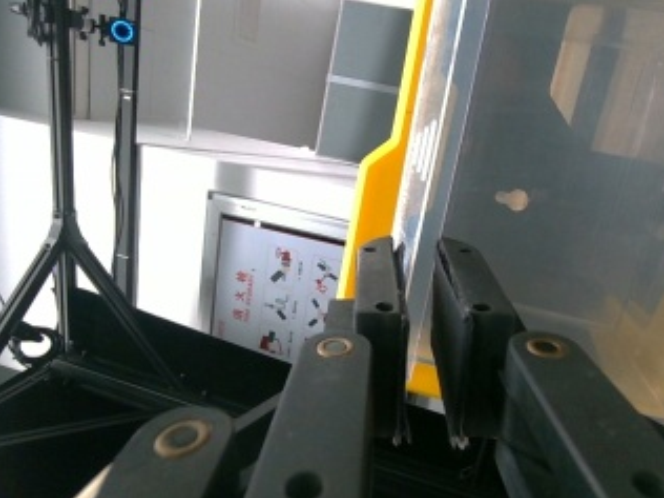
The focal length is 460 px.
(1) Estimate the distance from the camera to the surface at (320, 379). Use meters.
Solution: 0.06 meters.
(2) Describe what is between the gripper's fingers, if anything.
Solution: The edge of a clear, plastic-looking panel is between the gripper's fingers.
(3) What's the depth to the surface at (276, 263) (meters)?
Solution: 1.42 meters from the camera.
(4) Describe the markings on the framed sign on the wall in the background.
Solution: Red characters and small instructional pictures
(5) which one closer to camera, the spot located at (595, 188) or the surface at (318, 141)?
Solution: The spot located at (595, 188) is nearer the lens.
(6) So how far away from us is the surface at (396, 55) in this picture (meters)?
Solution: Maybe 1.59 meters.
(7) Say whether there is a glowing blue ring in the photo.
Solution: Yes, at the upper left
